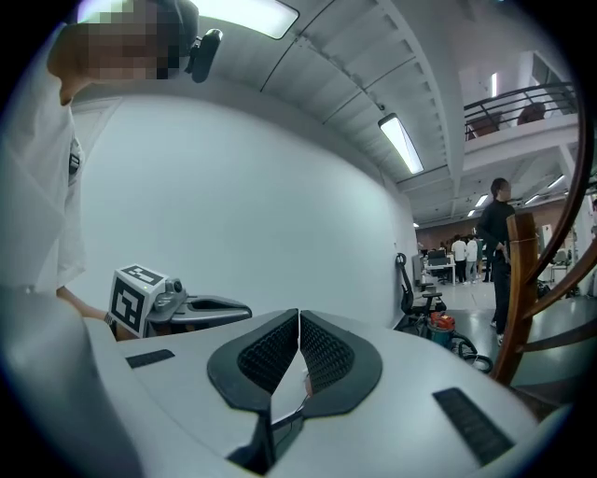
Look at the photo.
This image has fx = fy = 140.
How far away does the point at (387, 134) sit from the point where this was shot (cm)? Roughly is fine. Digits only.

101

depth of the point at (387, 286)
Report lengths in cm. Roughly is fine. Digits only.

155

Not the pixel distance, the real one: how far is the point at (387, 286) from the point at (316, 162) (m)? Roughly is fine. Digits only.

1.61

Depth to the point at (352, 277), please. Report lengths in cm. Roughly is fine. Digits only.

112

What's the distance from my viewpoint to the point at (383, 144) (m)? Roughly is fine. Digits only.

1.55

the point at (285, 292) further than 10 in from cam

Yes.

